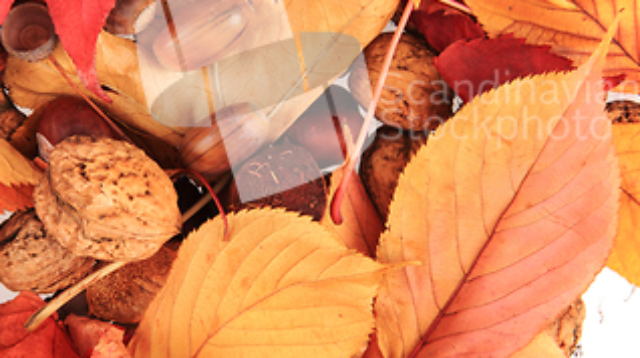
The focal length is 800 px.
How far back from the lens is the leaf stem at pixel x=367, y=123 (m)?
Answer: about 0.202 m
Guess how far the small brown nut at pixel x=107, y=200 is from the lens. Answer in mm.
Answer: about 206 mm
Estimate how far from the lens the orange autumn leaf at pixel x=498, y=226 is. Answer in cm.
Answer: about 19.2 cm
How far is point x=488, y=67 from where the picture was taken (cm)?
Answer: about 22.0 cm
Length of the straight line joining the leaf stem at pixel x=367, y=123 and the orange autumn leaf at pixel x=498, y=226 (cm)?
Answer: about 4.1 cm
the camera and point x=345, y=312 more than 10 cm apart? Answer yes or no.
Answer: yes
